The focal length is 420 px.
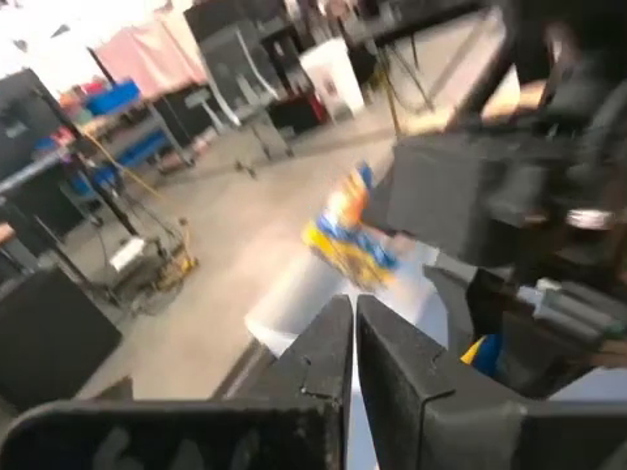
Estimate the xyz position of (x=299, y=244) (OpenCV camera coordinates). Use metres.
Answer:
(-0.080, 0.057, 2.481)

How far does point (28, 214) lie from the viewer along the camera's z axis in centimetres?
282.6

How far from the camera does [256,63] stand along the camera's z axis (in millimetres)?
4022

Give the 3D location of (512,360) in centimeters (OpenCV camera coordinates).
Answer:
(7.8, 4.9, 16.4)

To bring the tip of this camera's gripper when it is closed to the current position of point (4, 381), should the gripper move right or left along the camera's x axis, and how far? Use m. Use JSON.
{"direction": "left", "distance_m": 1.466}

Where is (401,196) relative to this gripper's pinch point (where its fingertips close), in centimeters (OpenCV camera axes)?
(1.9, -3.3, 3.2)

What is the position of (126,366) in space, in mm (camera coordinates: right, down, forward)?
(-996, 698, 2234)

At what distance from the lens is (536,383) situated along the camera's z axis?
15.8 centimetres

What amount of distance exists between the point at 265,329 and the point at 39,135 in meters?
3.164

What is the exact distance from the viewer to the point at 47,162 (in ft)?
9.370

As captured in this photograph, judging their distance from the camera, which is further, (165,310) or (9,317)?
(165,310)

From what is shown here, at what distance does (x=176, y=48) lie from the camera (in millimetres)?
4918

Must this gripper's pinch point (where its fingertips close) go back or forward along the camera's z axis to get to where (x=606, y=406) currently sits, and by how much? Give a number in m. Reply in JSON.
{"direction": "back", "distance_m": 0.074}

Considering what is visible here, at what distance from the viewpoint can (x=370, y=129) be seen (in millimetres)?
3505

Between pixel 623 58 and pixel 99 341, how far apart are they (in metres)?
2.664

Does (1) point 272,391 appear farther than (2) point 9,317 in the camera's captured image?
No

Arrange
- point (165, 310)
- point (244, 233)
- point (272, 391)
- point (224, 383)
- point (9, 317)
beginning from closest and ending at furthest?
point (272, 391) < point (224, 383) < point (9, 317) < point (165, 310) < point (244, 233)

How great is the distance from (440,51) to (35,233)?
385.1cm

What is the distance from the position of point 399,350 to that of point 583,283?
0.359ft

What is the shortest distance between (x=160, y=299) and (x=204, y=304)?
18.50 inches

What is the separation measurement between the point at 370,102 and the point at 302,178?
1.253 m

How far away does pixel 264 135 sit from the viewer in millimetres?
4461

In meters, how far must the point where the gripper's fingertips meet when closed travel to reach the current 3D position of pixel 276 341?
0.263

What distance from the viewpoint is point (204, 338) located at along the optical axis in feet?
6.977

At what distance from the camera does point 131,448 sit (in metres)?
0.036

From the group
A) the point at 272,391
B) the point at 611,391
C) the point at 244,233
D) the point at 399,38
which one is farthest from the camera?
the point at 244,233
